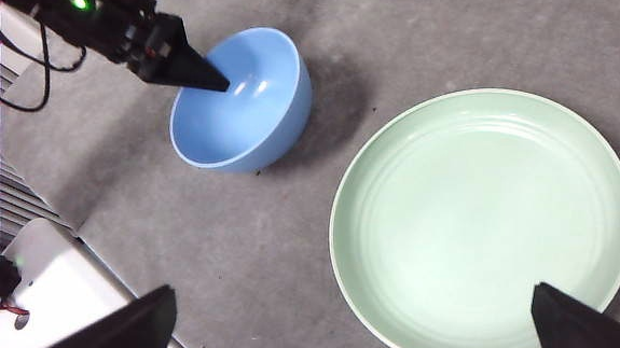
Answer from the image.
Do the gripper's fingertips sit more than 68 cm away from the blue bowl at x=243, y=103, measured in a straight line? -> no
From the camera's viewpoint, is the green plate at x=482, y=228 to the left of the gripper? -> no
To get the blue bowl at x=243, y=103 onto the green plate at x=482, y=228, is the required image direction down or up? -> down
If the camera-carrying gripper advances 9 cm, do the fingertips stop short of the point even with the green plate at x=482, y=228? -> yes
